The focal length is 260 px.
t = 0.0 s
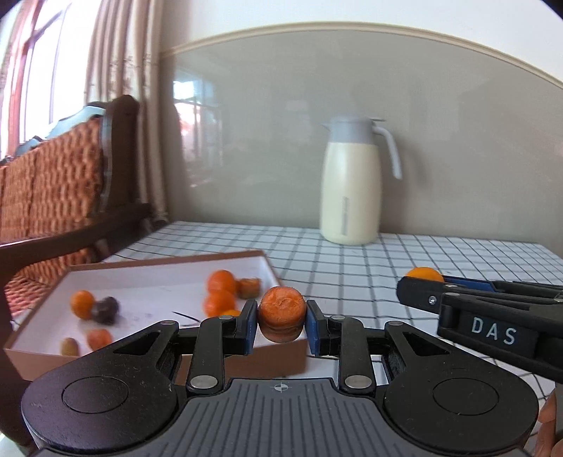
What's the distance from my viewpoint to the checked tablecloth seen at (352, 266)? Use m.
0.452 m, roughly.
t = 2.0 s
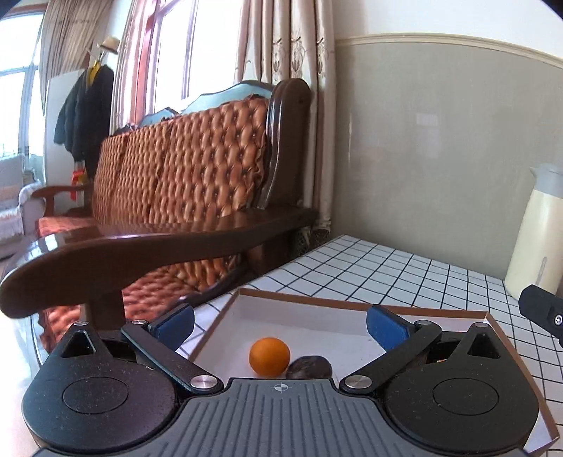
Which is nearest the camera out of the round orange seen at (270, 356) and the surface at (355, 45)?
It's the round orange seen at (270, 356).
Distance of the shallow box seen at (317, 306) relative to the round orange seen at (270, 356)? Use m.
roughly 0.094 m
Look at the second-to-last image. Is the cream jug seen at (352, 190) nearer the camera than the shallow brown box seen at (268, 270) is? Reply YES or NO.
NO
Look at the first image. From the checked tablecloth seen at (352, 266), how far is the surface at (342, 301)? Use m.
Roughly 0.116 m in a straight line.
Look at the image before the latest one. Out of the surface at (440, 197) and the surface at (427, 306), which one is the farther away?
The surface at (440, 197) is further away.
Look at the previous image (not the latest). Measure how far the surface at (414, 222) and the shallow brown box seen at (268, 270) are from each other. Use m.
It's about 0.458 m.
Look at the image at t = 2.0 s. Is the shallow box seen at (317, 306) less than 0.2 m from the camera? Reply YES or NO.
NO
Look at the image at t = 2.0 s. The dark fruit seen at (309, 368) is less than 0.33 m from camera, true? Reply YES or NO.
YES
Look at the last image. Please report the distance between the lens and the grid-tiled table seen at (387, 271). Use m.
Approximately 0.477 m.
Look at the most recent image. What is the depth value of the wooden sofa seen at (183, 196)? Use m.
Roughly 0.735 m from the viewpoint.
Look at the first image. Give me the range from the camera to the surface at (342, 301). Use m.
Somewhere near 0.350 m.
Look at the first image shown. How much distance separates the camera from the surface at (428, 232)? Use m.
About 0.625 m from the camera.
